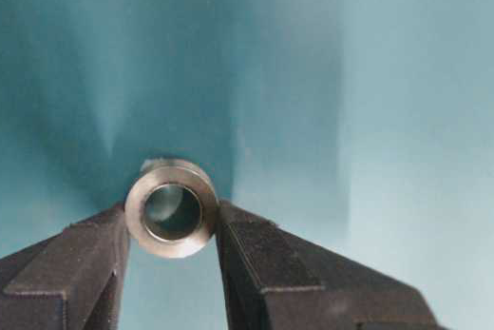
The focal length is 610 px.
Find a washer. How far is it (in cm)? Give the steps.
Position in the image: (172, 242)
Edge pixels: (165, 256), (176, 159)
Apparent span = √((176 − 165)² + (256 − 159)²) = 98 px
True span ≈ 2.2 cm
Depth = focal length × true span / apparent span = 610 × 2.2 / 98 = 13.7 cm
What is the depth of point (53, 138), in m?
0.138
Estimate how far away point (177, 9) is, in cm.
13.2
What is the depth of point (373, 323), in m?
0.063
